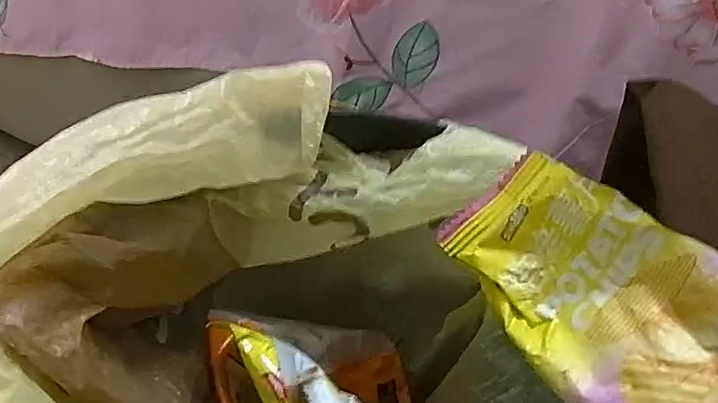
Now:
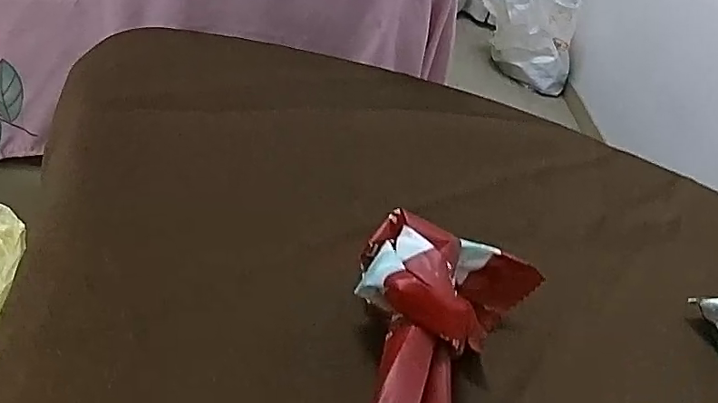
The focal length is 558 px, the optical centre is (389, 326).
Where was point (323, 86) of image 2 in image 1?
out of view
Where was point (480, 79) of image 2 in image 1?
hidden
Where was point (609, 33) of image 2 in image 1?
out of view
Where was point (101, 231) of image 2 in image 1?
out of view
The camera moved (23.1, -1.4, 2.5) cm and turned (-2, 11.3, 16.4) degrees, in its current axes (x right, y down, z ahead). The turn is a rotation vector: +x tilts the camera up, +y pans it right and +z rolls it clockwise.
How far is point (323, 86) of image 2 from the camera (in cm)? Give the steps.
Match in image 1: out of view, so can't triangulate
Depth by eye ≈ 29.7 cm
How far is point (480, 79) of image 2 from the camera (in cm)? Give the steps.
Match in image 1: hidden, so can't triangulate
Depth by eye ≈ 158.3 cm
